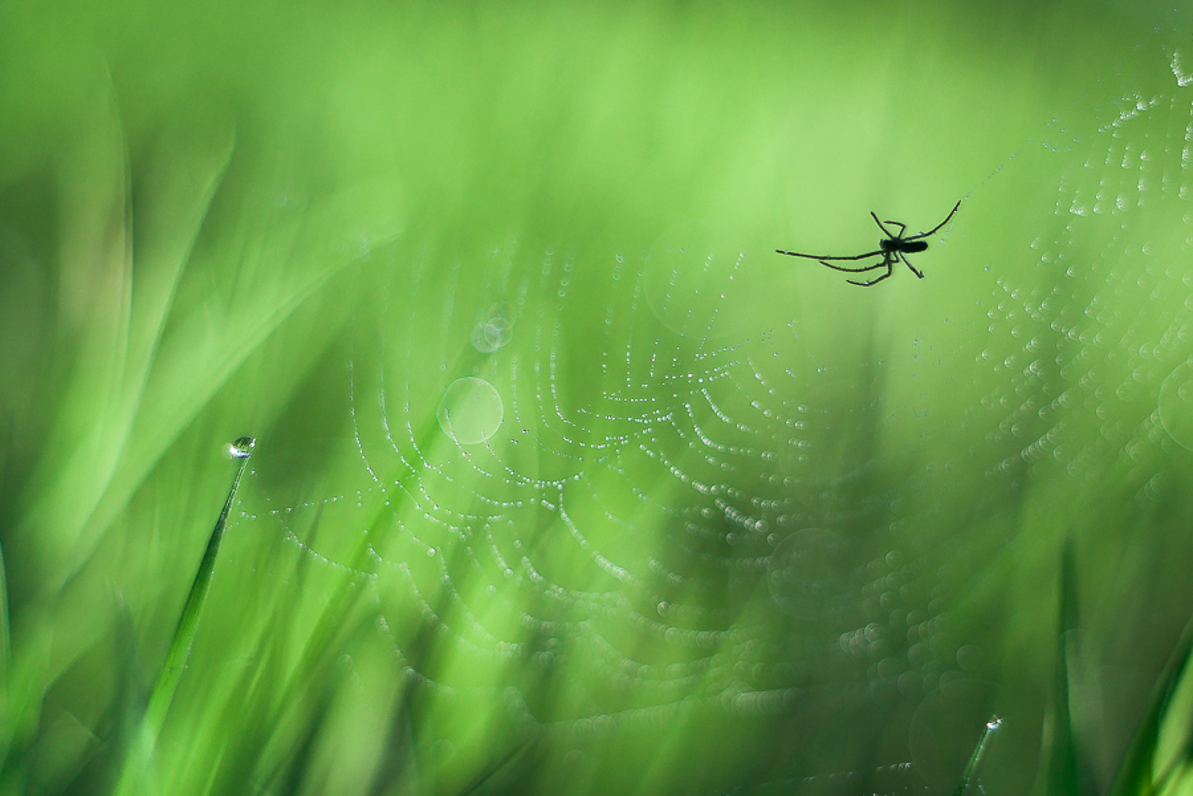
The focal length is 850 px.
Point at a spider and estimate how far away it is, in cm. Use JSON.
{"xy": [886, 250], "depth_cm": 11.5}
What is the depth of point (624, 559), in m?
0.10
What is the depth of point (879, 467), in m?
0.11
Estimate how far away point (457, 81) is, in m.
0.14
